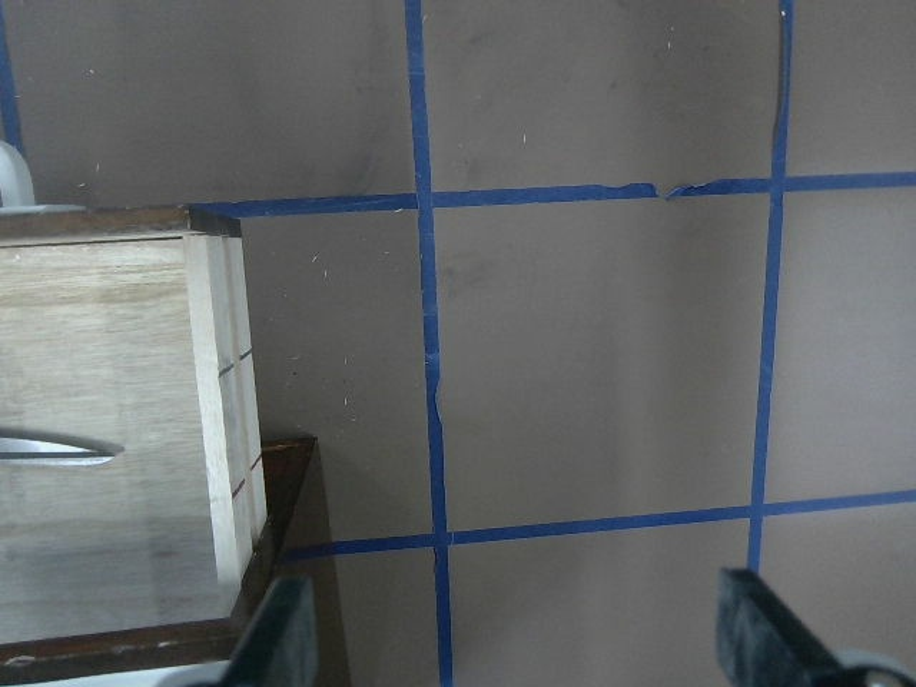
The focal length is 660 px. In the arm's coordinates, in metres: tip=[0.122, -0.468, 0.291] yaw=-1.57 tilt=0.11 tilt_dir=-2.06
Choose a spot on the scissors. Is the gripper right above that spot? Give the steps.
Scissors: pixel (17, 451)
Going straight down, the gripper lands at: (438, 364)
Error right in the picture ≈ -0.207 m
Error up in the picture ≈ -0.011 m
Picture right, in the arm's axes = (cos(yaw), sin(yaw)) = (cos(-1.57), sin(-1.57)) = (0.001, -1.000)
Picture up, in the arm's axes = (-sin(yaw), cos(yaw)) = (1.000, 0.001)
Move = error right × picture right + error up × picture up = -0.207 × (0.001, -1.000) + (-0.011) × (1.000, 0.001) = (-0.011, 0.207) m
Goal = tip + move = (0.122, -0.468) + (-0.011, 0.207) = (0.111, -0.261) m
Length of the move = √((-0.011)² + 0.207²) = 0.207 m
Lined up (within 0.02 m)? 0.207 ≥ 0.02, so no
